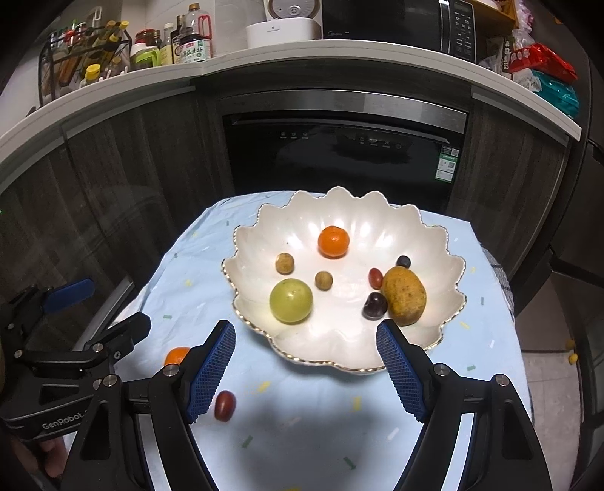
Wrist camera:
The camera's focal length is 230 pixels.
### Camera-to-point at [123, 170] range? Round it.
The depth of the point at [123, 170] is 32 cm.

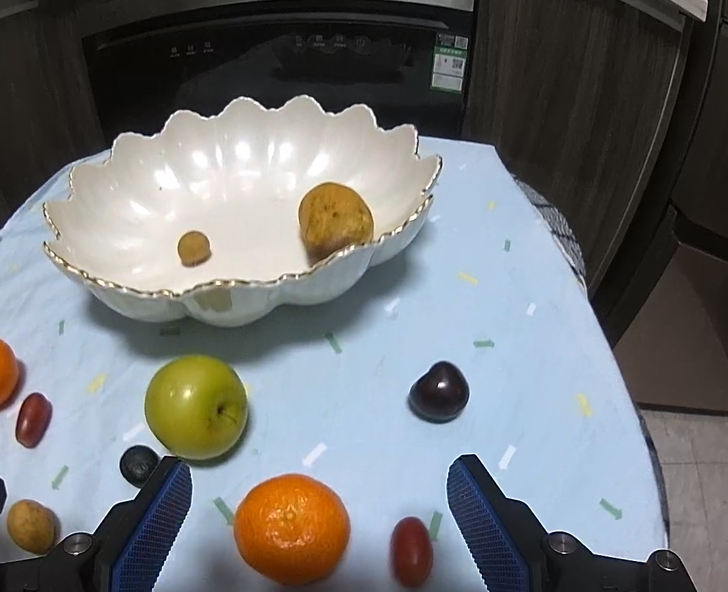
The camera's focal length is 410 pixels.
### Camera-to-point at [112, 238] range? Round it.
The depth of the point at [112, 238] is 27 cm.

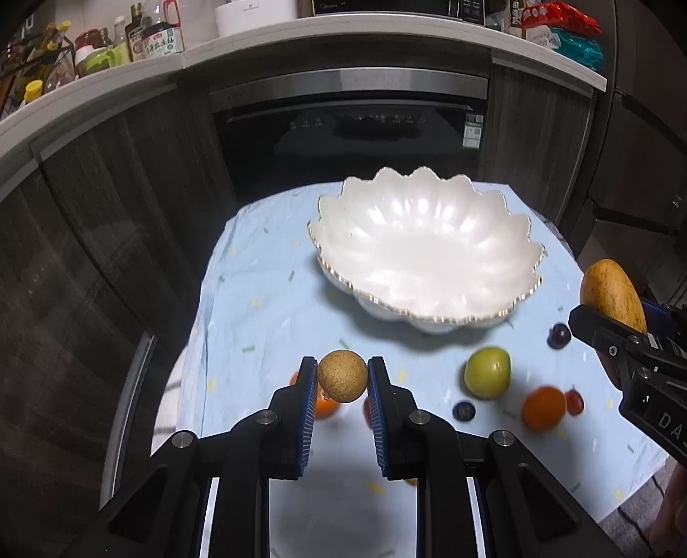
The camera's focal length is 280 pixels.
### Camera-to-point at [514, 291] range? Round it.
The depth of the point at [514, 291] is 26 cm.

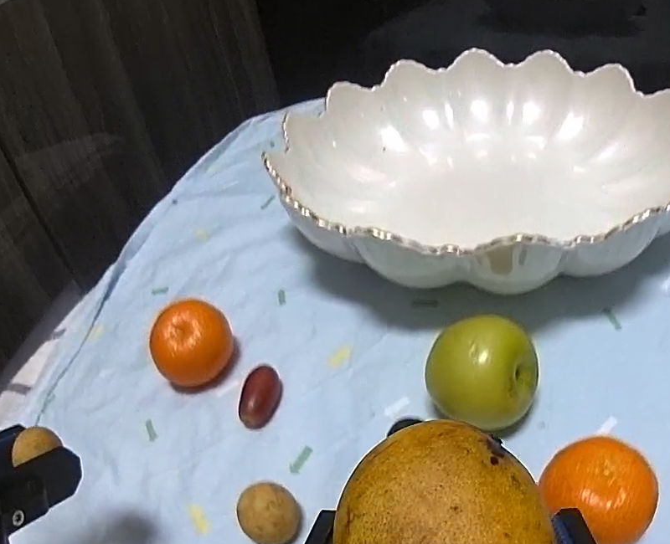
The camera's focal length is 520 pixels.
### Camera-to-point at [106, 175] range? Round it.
The depth of the point at [106, 175] is 54 cm.

